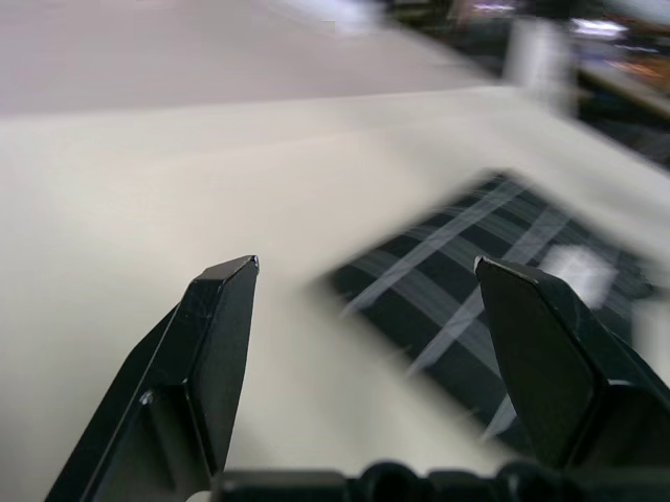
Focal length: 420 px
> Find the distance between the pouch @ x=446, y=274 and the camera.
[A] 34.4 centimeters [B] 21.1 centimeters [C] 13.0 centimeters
B
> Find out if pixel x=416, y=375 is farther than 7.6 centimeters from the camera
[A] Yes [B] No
A
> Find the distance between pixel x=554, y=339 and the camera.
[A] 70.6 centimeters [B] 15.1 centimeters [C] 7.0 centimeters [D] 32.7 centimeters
C
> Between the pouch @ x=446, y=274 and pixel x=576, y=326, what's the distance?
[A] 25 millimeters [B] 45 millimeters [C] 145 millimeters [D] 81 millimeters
C
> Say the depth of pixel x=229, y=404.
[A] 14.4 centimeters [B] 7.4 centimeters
B
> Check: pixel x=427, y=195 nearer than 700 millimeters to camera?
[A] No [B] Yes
B
